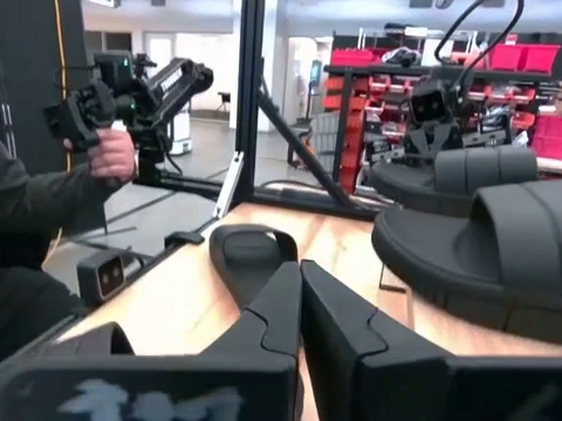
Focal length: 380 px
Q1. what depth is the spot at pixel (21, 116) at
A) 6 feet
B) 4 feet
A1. A

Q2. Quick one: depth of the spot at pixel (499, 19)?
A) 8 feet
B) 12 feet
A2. B

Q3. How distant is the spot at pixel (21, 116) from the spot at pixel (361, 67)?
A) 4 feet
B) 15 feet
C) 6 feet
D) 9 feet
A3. C

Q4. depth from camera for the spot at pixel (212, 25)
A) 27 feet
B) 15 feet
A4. B

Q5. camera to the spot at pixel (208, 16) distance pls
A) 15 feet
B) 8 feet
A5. A

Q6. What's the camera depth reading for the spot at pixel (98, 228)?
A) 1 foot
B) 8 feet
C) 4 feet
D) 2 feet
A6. B

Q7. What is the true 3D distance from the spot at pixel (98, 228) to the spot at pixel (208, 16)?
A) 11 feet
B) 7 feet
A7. A

